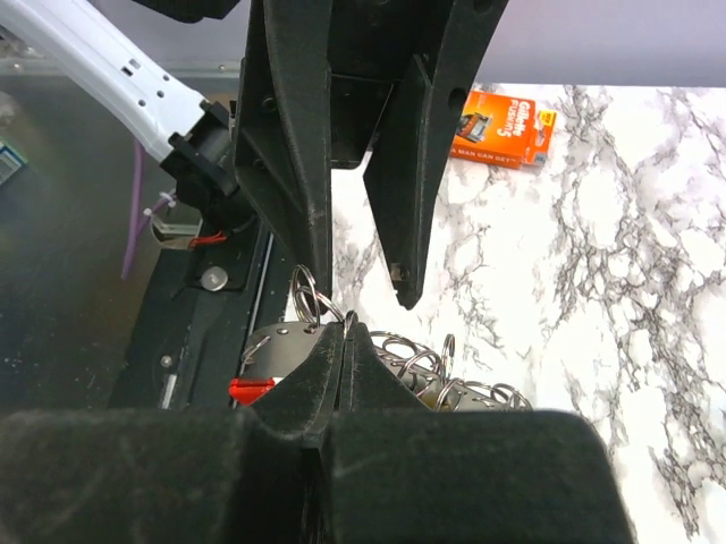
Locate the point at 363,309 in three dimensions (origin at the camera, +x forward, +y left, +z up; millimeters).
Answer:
(481, 3, -38)

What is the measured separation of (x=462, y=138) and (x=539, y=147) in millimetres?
96

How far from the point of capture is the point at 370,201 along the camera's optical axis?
207 mm

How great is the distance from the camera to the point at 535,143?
55.3cm

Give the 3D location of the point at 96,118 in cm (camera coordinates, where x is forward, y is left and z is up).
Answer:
(64.1, 39.2, 22.7)

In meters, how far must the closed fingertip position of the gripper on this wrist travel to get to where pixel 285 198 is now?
0.062

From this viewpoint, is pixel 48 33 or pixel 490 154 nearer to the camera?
pixel 48 33

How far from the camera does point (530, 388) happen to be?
0.431 meters

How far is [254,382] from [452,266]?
1.212 ft

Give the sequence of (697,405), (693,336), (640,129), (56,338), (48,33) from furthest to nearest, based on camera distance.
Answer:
1. (640,129)
2. (56,338)
3. (693,336)
4. (697,405)
5. (48,33)

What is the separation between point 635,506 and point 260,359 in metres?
0.387

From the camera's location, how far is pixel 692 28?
57.3cm

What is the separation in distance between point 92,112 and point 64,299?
308 mm

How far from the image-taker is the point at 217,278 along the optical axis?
501 mm

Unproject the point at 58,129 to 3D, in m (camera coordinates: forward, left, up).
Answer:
(0.635, 0.444, 0.209)

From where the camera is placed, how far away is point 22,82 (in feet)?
2.265

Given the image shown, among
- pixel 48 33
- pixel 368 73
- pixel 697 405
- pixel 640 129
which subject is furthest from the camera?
pixel 640 129

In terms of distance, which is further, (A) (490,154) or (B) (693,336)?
(A) (490,154)

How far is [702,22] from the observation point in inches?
22.26

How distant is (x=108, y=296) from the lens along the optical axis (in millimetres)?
503

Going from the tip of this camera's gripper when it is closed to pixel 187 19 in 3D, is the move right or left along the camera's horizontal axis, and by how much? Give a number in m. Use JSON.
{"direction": "left", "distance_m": 0.093}

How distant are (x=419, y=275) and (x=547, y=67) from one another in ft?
1.960

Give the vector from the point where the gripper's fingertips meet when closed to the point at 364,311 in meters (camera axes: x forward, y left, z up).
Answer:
(0.331, -0.005, -0.020)

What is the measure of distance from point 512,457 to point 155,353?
499 mm

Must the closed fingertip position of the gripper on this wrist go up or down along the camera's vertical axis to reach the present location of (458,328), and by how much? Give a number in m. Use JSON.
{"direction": "down", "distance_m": 0.036}

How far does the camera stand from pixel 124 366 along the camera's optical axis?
46.2cm

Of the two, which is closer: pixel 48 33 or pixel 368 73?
pixel 368 73
